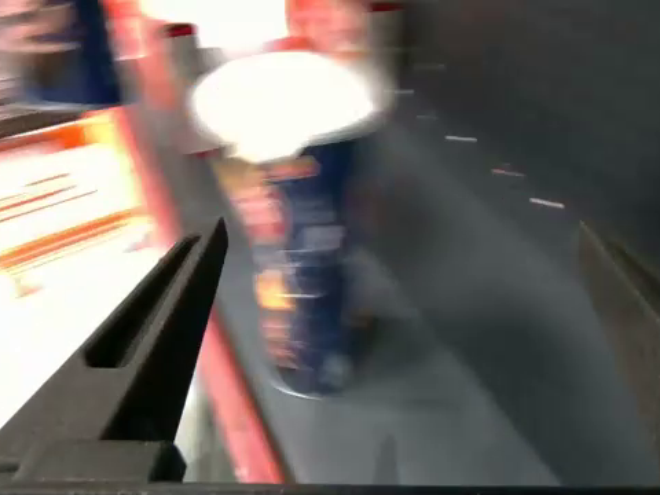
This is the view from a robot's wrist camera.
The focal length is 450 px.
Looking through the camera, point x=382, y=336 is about 35.4 centimeters away.
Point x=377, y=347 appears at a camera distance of 34.7 centimeters.
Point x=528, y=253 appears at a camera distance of 41.6 centimeters.
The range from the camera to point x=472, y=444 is 29.5 centimeters.
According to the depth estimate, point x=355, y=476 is 28.2 centimeters from the camera.
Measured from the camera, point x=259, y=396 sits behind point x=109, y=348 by 23.2 centimeters.
